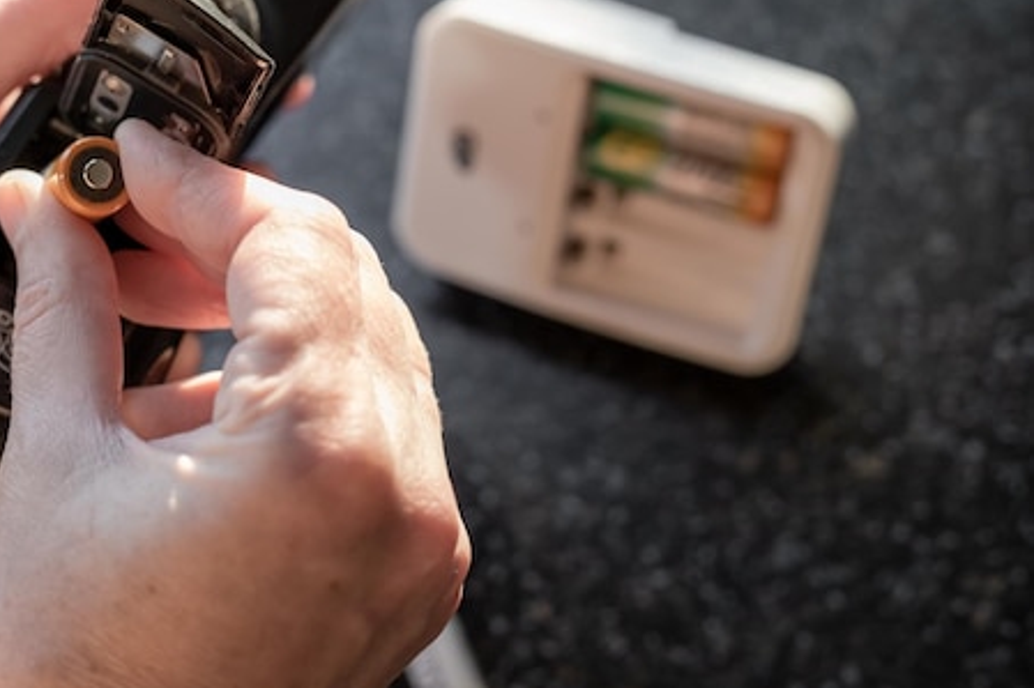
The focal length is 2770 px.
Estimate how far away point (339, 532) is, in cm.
47.2
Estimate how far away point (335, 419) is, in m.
0.472
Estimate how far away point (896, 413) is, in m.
0.672
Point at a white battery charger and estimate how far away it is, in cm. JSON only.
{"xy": [616, 171], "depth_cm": 66.8}
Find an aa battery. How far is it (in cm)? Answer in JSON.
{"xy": [692, 127], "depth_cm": 65.4}
